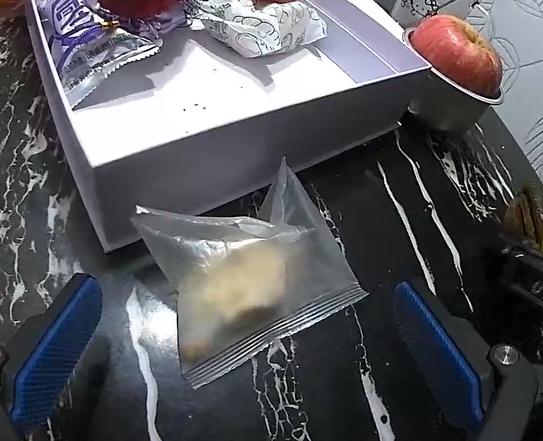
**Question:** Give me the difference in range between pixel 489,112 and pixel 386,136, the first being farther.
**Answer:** 79 millimeters

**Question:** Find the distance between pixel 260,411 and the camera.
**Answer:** 139 millimeters

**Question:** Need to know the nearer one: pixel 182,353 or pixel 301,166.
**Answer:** Pixel 182,353

